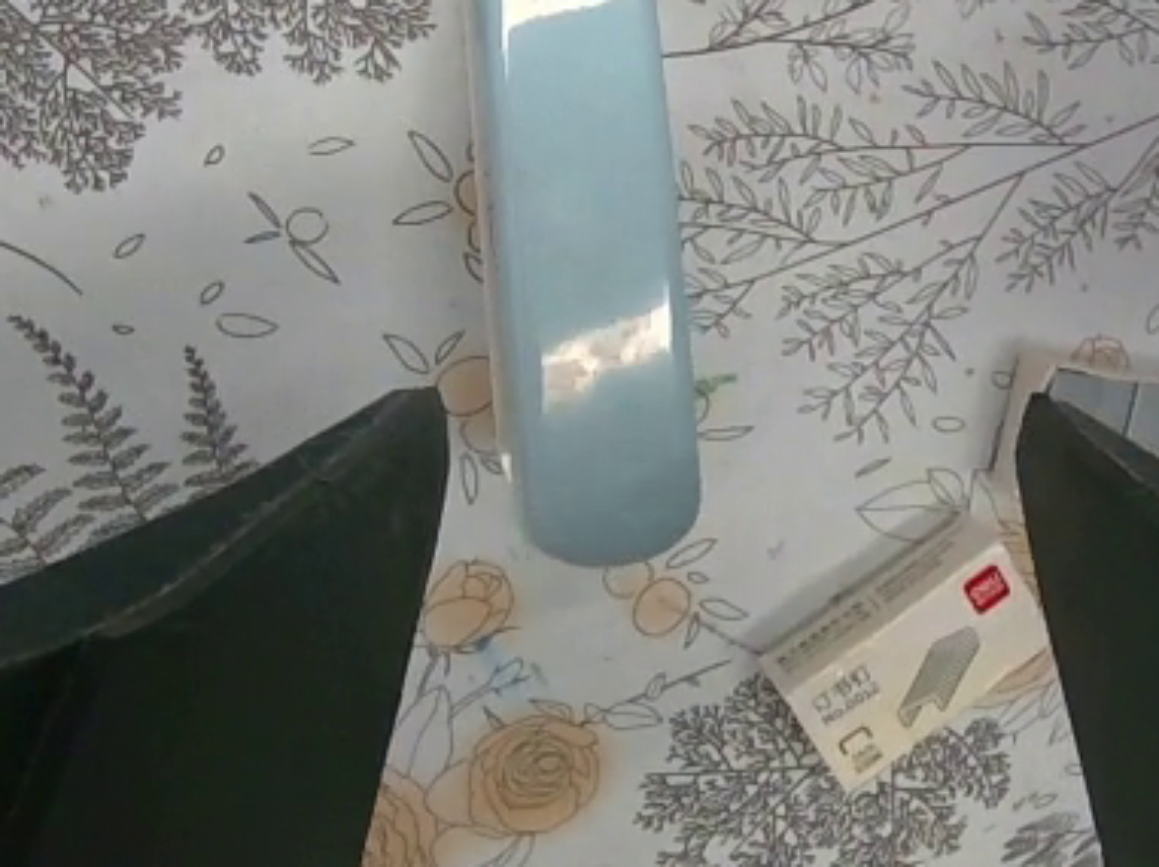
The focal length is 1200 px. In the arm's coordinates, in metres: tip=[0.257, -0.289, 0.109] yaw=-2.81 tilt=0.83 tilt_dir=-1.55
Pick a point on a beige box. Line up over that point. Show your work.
Beige box: at (892, 661)
Going straight down, the gripper lands at: (660, 374)
Error right in the image ≈ 0.056 m
Error up in the image ≈ -0.067 m
Image right, in the arm's axes = (cos(yaw), sin(yaw)) = (cos(-2.81), sin(-2.81)) = (-0.946, -0.326)
Image up, in the arm's axes = (-sin(yaw), cos(yaw)) = (0.326, -0.946)
Move = error right × image right + error up × image up = 0.056 × (-0.946, -0.326) + (-0.067) × (0.326, -0.946) = (-0.075, 0.045) m
Goal = tip + move = (0.257, -0.289) + (-0.075, 0.045) = (0.182, -0.244) m
Length of the move = √((-0.075)² + 0.045²) = 0.087 m
Lined up already (within 0.02 m)? 0.087 ≥ 0.02, so no
